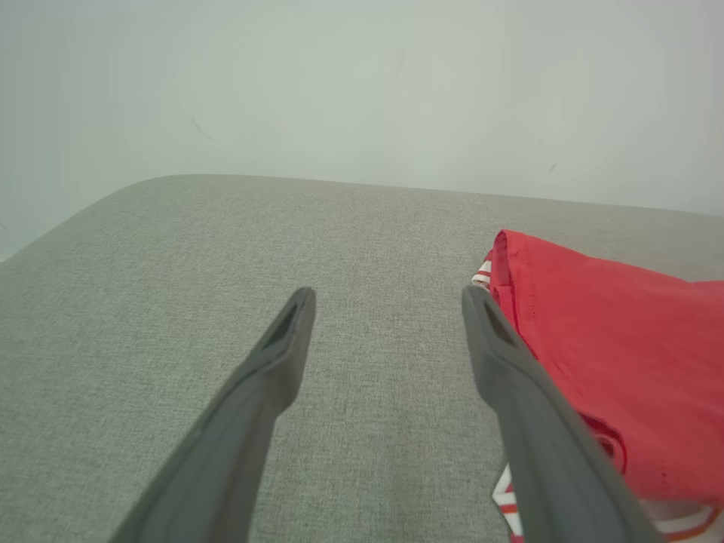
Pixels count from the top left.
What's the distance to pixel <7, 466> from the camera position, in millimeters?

170 millimeters

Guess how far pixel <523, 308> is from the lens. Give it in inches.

8.4 inches

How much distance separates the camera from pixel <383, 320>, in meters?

0.242 meters

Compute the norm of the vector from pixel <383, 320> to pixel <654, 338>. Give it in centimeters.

16.2 centimeters

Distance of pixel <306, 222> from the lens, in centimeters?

35.7 centimeters

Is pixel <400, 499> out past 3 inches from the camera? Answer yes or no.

Yes

